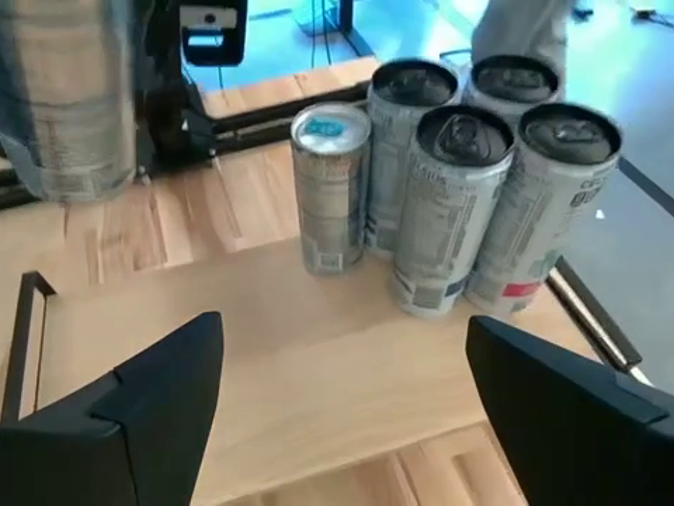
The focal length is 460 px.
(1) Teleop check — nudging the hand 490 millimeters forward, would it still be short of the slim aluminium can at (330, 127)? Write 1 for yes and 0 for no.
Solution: 0
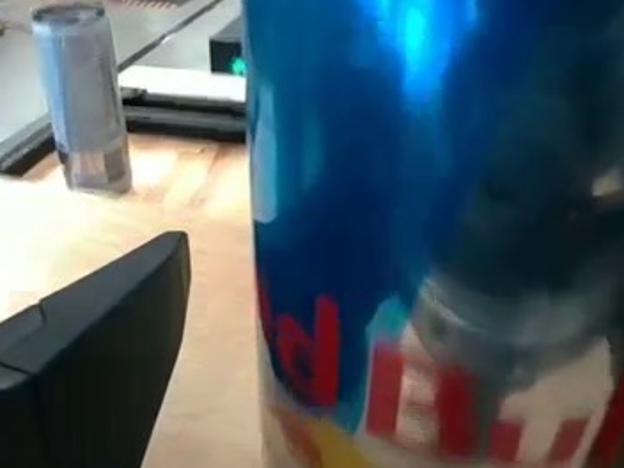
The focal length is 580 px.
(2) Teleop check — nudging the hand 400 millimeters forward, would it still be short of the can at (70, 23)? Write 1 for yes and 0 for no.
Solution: 0
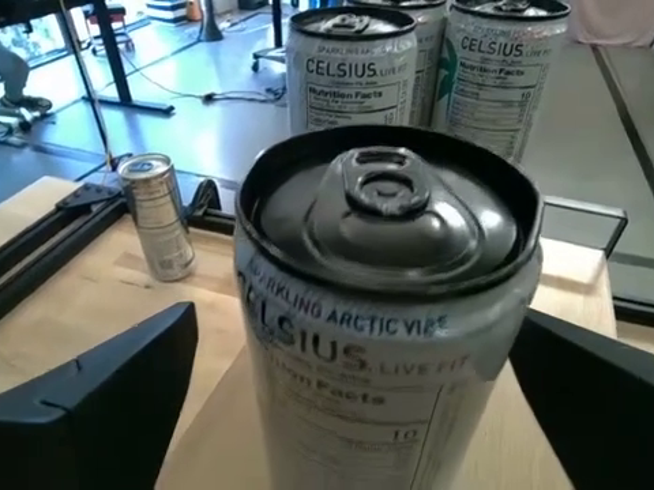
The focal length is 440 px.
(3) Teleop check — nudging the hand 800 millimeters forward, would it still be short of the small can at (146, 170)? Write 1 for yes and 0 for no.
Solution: 0
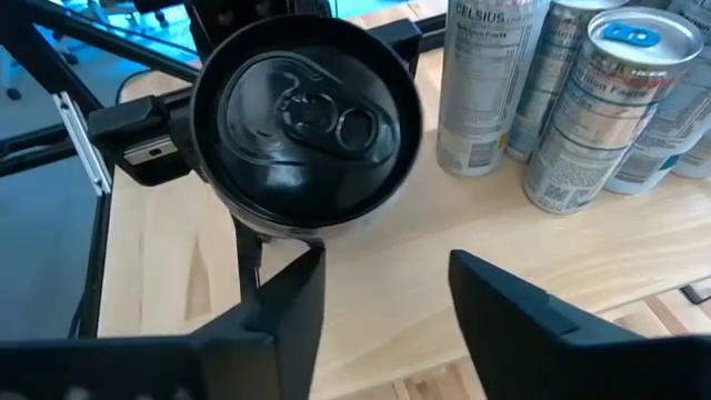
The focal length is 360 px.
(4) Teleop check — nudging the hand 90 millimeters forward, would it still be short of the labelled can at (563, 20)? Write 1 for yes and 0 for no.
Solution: 1
